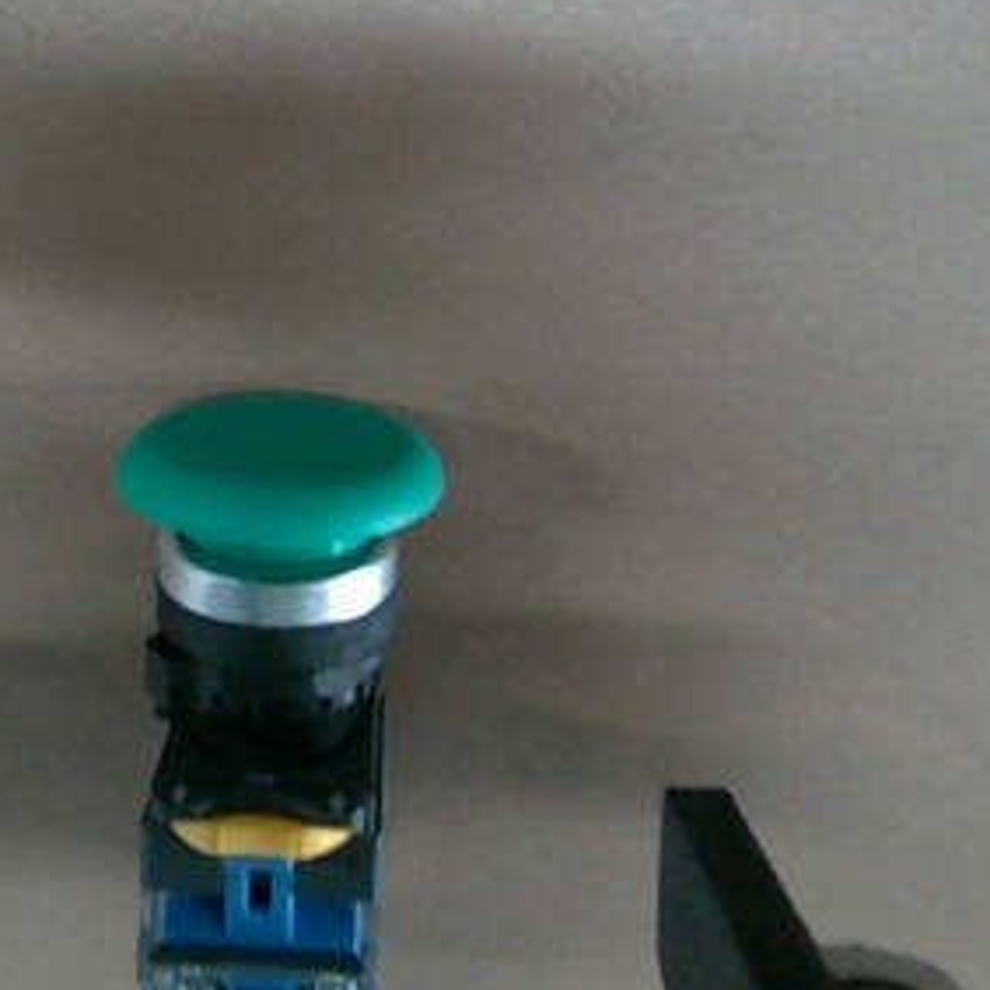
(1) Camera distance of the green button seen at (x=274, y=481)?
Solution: Around 15.9 cm
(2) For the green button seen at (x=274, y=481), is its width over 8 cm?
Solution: No
